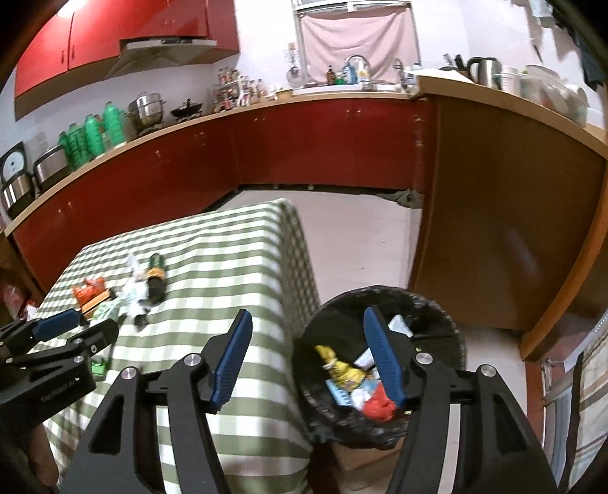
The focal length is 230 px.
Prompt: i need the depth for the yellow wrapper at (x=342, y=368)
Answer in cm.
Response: ~29.8 centimetres

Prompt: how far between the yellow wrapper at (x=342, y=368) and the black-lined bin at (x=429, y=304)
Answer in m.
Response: ~0.157 metres

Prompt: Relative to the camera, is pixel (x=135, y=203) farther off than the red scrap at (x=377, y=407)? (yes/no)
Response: Yes

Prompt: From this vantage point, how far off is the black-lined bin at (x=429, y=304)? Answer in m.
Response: ~0.304 metres

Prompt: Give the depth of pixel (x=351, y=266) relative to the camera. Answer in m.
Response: ~1.095 metres

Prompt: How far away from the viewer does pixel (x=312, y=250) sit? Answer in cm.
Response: ~122.9 centimetres

